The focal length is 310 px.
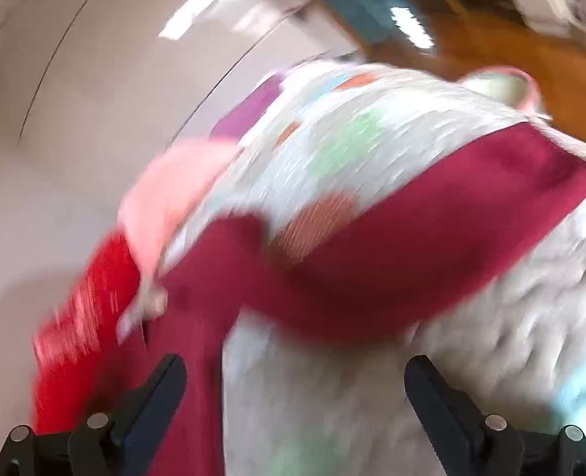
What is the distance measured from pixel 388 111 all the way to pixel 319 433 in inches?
11.34

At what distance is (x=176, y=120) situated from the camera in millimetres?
1999

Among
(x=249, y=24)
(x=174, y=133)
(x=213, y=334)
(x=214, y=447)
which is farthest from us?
(x=174, y=133)

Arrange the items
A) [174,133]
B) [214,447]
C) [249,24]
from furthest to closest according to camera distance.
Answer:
[174,133] → [249,24] → [214,447]

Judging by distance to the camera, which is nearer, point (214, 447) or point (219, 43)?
point (214, 447)

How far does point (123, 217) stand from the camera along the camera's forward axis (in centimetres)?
77.7

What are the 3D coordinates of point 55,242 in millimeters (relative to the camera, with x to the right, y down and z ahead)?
(-1719, -19, 1761)

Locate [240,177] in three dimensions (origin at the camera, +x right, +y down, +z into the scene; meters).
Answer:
(-0.094, -0.109, 0.543)

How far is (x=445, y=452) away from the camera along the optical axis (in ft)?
0.217

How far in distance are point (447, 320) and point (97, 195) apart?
2711 millimetres

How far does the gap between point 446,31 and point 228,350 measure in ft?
7.534

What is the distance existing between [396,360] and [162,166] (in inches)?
30.79

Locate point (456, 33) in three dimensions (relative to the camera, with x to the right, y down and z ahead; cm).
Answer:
(103.5, -135.1, 146.0)

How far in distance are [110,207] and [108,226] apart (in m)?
0.163

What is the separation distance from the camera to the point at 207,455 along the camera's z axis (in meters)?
0.182

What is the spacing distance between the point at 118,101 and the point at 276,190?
214.3 centimetres

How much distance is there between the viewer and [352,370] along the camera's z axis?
153mm

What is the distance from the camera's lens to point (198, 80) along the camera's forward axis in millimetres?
1873

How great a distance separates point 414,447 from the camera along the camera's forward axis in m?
0.102

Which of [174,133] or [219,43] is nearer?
[219,43]

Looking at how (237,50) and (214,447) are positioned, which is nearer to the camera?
(214,447)

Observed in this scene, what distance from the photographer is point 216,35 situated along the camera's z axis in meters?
1.725

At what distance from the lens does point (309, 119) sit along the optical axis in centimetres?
44.9
